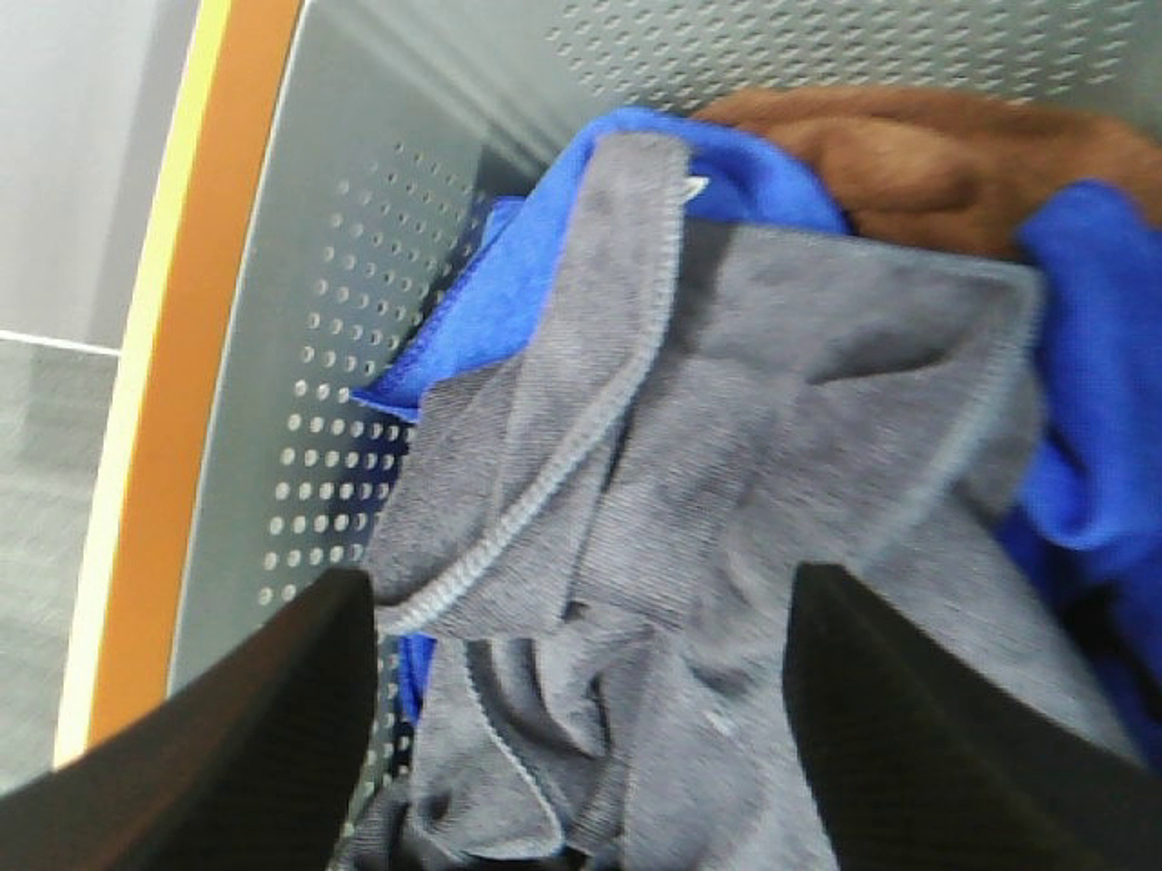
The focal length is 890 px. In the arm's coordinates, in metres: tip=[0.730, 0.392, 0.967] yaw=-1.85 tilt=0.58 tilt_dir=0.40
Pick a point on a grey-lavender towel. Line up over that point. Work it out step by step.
Grey-lavender towel: at (727, 508)
Spot straight below the gripper: (729, 560)
Error right in the image ≈ -0.003 m
Error up in the image ≈ 0.012 m
Image right, in the arm's axes = (cos(yaw), sin(yaw)) = (cos(-1.85), sin(-1.85)) = (-0.276, -0.961)
Image up, in the arm's axes = (-sin(yaw), cos(yaw)) = (0.961, -0.276)
Move = error right × image right + error up × image up = -0.003 × (-0.276, -0.961) + 0.012 × (0.961, -0.276) = (0.012, 0.000) m
Goal = tip + move = (0.730, 0.392) + (0.012, 0.000) = (0.742, 0.392) m
Distance to move = √(0.012² + 0.000²) = 0.012 m
Already lined up (within 0.02 m)? 0.012 < 0.02, so yes
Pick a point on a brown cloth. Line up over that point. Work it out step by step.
Brown cloth: at (910, 156)
Spot straight below the gripper: (729, 560)
Error right in the image ≈ 0.041 m
Error up in the image ≈ 0.123 m
Image right, in the arm's axes = (cos(yaw), sin(yaw)) = (cos(-1.85), sin(-1.85)) = (-0.276, -0.961)
Image up, in the arm's axes = (-sin(yaw), cos(yaw)) = (0.961, -0.276)
Move = error right × image right + error up × image up = 0.041 × (-0.276, -0.961) + 0.123 × (0.961, -0.276) = (0.107, -0.073) m
Goal = tip + move = (0.730, 0.392) + (0.107, -0.073) = (0.837, 0.319) m
Distance to move = √(0.107² + (-0.073)²) = 0.130 m
Already lined up (within 0.02 m)? 0.130 ≥ 0.02, so no
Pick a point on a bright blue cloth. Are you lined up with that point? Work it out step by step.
Bright blue cloth: at (1090, 362)
Spot straight below the gripper: (729, 560)
Error right in the image ≈ 0.083 m
Error up in the image ≈ 0.051 m
Image right, in the arm's axes = (cos(yaw), sin(yaw)) = (cos(-1.85), sin(-1.85)) = (-0.276, -0.961)
Image up, in the arm's axes = (-sin(yaw), cos(yaw)) = (0.961, -0.276)
Move = error right × image right + error up × image up = 0.083 × (-0.276, -0.961) + 0.051 × (0.961, -0.276) = (0.026, -0.094) m
Goal = tip + move = (0.730, 0.392) + (0.026, -0.094) = (0.756, 0.298) m
Distance to move = √(0.026² + (-0.094)²) = 0.098 m
Lined up (within 0.02 m)? 0.098 ≥ 0.02, so no
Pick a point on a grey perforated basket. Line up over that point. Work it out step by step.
Grey perforated basket: at (347, 362)
Spot straight below the gripper: (729, 560)
Error right in the image ≈ -0.123 m
Error up in the image ≈ 0.054 m
Image right, in the arm's axes = (cos(yaw), sin(yaw)) = (cos(-1.85), sin(-1.85)) = (-0.276, -0.961)
Image up, in the arm's axes = (-sin(yaw), cos(yaw)) = (0.961, -0.276)
Move = error right × image right + error up × image up = -0.123 × (-0.276, -0.961) + 0.054 × (0.961, -0.276) = (0.086, 0.103) m
Goal = tip + move = (0.730, 0.392) + (0.086, 0.103) = (0.816, 0.495) m
Distance to move = √(0.086² + 0.103²) = 0.134 m
Already lined up (within 0.02 m)? 0.134 ≥ 0.02, so no
